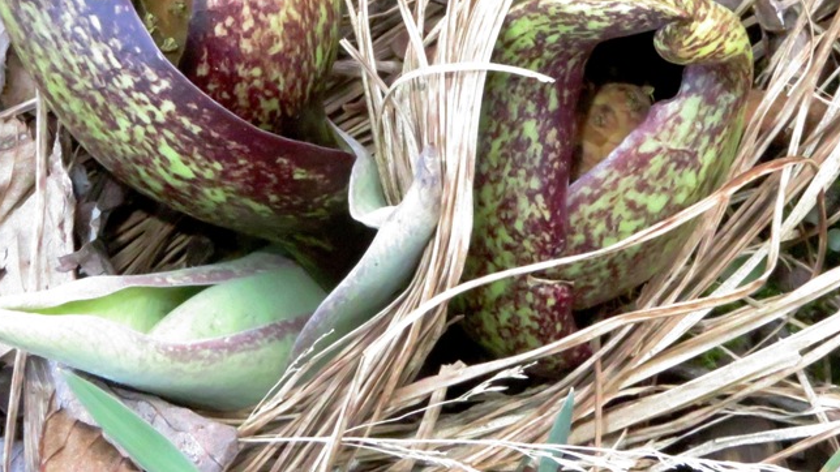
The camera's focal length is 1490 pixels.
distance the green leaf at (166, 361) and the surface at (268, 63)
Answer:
From the green leaf at (166, 361) to the surface at (268, 63) it is 6.0cm.
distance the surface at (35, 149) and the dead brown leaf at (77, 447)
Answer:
From the surface at (35, 149) to the dead brown leaf at (77, 447) it is 7.3cm.
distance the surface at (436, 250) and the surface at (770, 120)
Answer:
From the surface at (436, 250) to the surface at (770, 120) it is 8.9cm.
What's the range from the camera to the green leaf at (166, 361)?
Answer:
The distance from the camera to the green leaf at (166, 361) is 28.2cm.
